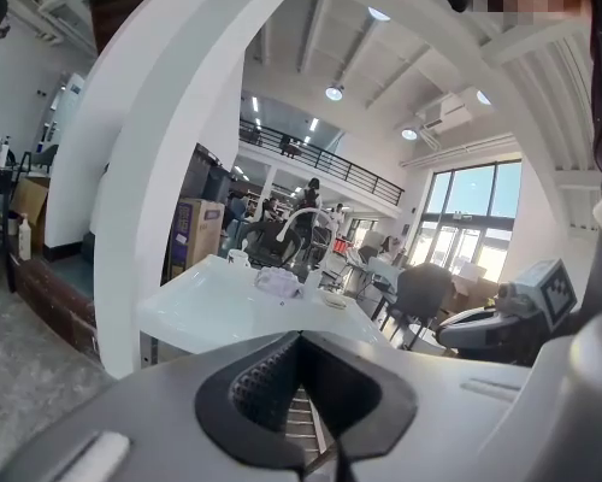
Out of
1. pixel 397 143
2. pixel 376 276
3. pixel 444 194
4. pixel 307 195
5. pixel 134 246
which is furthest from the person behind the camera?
pixel 397 143

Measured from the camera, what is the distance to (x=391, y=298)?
4.746 ft

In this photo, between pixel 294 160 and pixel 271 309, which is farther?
pixel 294 160

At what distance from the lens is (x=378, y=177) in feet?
22.06

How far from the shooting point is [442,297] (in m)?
1.16

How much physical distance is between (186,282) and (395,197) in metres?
8.18

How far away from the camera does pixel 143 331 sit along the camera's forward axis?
0.28 metres

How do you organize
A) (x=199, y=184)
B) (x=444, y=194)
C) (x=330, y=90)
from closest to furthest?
(x=199, y=184)
(x=330, y=90)
(x=444, y=194)

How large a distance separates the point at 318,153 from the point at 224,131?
4281 mm

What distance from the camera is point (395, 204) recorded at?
23.536 feet

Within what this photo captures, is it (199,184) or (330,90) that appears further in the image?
(330,90)

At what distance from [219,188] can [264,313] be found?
5.445 ft

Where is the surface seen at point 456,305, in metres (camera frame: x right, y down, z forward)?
(3.018, 1.234, 2.760)

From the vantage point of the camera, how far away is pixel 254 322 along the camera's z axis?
17.10 inches

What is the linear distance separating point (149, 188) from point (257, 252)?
1189 mm

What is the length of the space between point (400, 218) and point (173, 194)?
25.394 feet

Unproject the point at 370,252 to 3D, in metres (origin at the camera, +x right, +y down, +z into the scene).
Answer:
(1.405, 0.229, 3.547)

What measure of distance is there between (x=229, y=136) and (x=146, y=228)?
11.795ft

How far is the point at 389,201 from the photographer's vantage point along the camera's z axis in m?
7.15

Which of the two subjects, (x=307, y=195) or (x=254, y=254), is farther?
(x=307, y=195)

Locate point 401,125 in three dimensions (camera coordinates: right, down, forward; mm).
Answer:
(3711, -4297, 5617)

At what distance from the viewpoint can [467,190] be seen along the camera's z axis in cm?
448.5

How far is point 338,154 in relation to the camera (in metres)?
6.43
